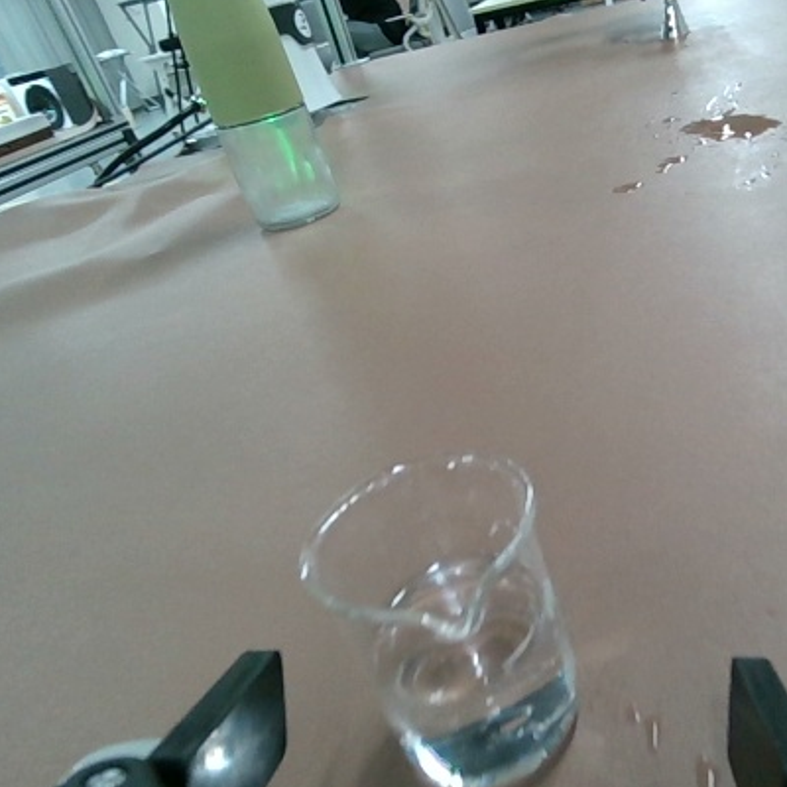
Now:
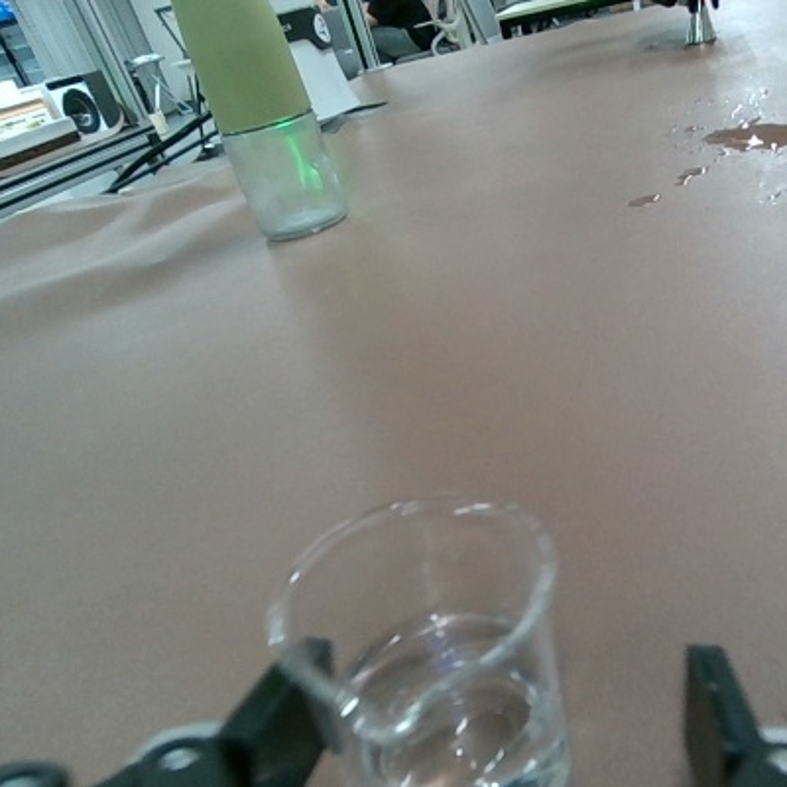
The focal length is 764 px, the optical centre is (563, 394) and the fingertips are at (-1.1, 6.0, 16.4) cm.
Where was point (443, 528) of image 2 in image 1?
[450, 484]
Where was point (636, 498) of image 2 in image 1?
[630, 450]
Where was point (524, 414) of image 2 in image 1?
[521, 382]
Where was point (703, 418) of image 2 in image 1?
[690, 377]
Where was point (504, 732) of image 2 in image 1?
[509, 651]
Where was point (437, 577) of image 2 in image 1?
[448, 528]
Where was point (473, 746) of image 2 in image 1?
[485, 667]
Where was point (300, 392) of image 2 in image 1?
[305, 370]
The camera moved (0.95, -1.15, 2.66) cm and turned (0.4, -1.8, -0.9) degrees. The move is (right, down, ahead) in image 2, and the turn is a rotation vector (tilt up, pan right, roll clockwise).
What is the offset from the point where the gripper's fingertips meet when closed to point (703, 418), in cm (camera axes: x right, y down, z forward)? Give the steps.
Same point in image 1: (690, 377)
Lens distortion: small
Without the rotation = (690, 377) rotated by (-0.4, 1.8, 0.9) degrees = (715, 384)
Shift in y = 384 - 418 = -34 px
Pixels from centre = 384 - 394 = -10 px
Depth = (focal length * move down - pixels from centre * move ahead) / shift = (764 * (-1.15) - (-10) * 2.66) / (-34) = (-878.6 - (-26.6)) / (-34) = -852 / (-34) = 25.1 cm
Right of the camera = (x - centre x) * depth / focal length = (703 - 563) * 25.1 / 764 = 4.6 cm
Down from the camera = (y - centre y) * depth / focal length = (418 - 394) * 25.1 / 764 = 0.8 cm
From the fingertips = (right, down, depth) - fingertips = (4.6, 0.8, 25.1) - (-1.1, 6.0, 16.4) = (5.7, -5.2, 8.7) cm
Between the fingers? no
